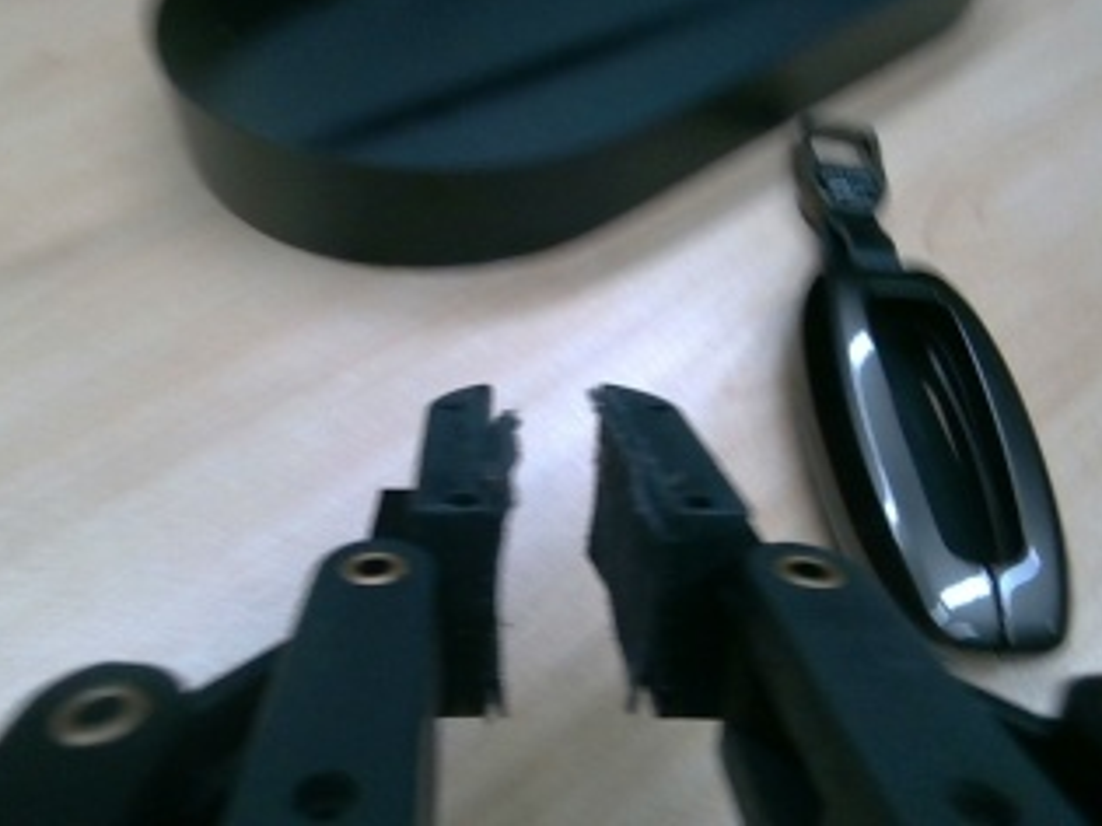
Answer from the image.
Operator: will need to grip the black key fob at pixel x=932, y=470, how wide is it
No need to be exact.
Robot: 0.04 m
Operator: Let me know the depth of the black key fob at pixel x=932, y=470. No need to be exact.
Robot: 0.14 m
